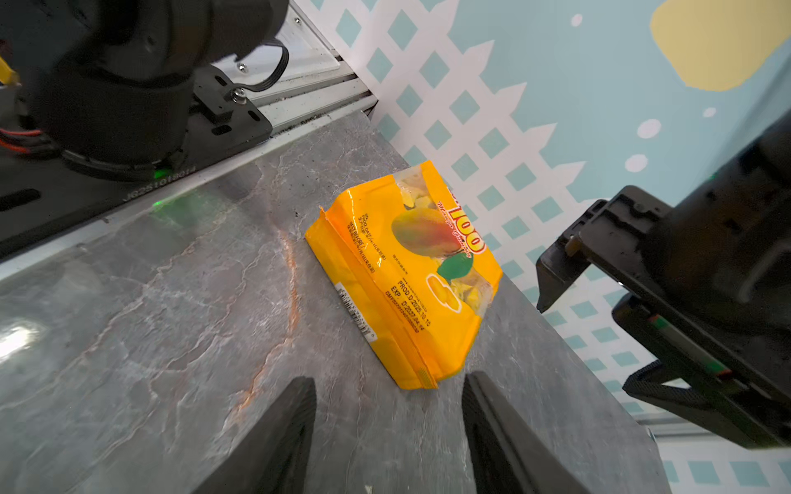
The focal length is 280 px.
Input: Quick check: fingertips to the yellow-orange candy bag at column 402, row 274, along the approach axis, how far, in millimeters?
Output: Approximately 96 mm.
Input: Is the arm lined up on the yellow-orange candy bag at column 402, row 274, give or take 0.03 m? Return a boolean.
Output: True
